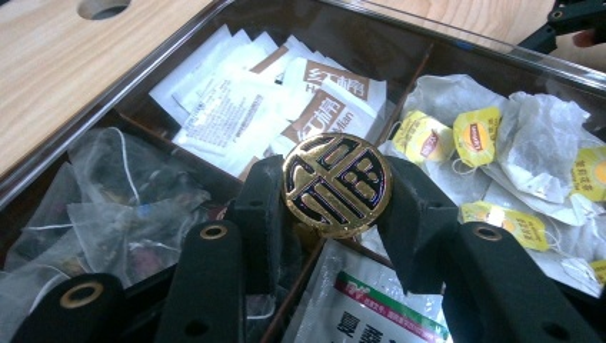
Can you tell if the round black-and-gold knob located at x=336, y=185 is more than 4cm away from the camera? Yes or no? Yes.
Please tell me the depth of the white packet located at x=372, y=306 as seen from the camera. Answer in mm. 113mm.
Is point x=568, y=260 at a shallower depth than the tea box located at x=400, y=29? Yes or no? Yes.
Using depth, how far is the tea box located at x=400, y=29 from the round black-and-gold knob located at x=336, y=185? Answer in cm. 13.2cm.
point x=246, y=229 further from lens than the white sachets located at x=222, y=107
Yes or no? No.
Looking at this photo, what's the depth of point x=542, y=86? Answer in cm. 15.7cm.
